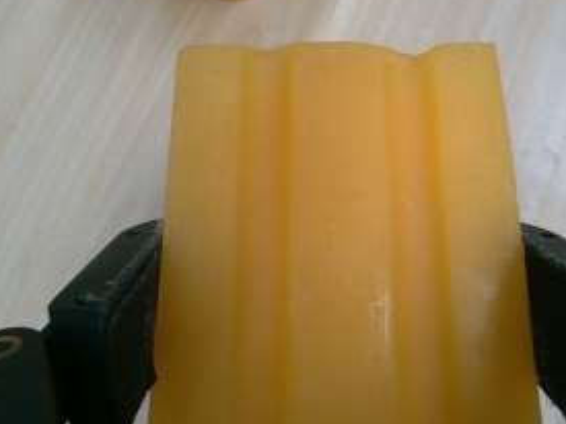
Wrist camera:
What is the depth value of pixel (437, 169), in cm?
About 8.2cm.
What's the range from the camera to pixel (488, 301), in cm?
Close to 7.7cm.
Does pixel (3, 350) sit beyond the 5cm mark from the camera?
Yes.
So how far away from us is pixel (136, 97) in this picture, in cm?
Estimated at 19.1cm.
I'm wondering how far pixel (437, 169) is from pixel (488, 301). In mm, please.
The distance is about 25mm.
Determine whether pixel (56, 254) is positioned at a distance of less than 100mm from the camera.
No.
